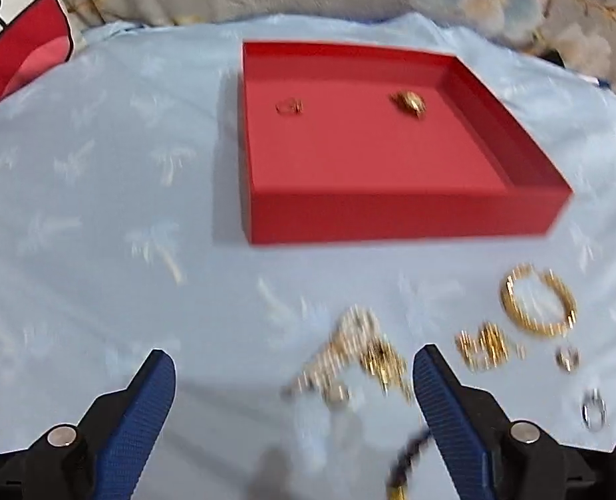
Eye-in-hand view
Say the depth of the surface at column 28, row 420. 16.3 centimeters.
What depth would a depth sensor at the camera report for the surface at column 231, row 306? 22.8 centimeters.
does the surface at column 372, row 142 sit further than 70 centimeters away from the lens No.
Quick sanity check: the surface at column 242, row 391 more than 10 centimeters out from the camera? Yes.
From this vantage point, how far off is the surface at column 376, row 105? 40.0 centimeters.
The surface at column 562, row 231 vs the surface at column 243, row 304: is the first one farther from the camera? Yes.
